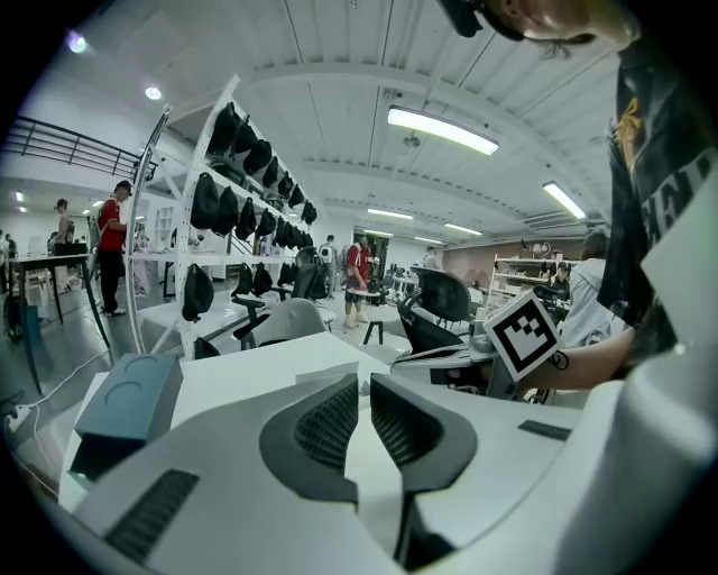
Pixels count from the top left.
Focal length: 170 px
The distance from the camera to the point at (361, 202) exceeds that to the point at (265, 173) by 3.3 m.
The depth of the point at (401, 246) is 4.4 m.
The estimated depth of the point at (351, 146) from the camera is 2.2 m.
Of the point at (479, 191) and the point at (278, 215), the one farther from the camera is the point at (479, 191).
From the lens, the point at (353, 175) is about 3.1 m away.
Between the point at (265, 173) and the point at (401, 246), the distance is 3.8 m.
